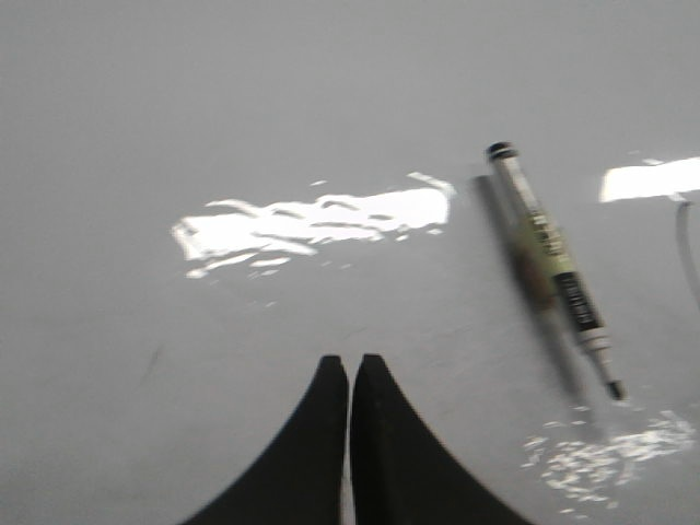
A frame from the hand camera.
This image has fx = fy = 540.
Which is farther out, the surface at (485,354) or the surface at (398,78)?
The surface at (398,78)

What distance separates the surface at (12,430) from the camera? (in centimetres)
19.6 cm

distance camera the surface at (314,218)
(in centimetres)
27.0 cm

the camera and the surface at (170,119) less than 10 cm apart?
No

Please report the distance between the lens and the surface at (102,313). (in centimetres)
22.4 cm

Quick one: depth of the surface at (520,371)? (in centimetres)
25.6 cm

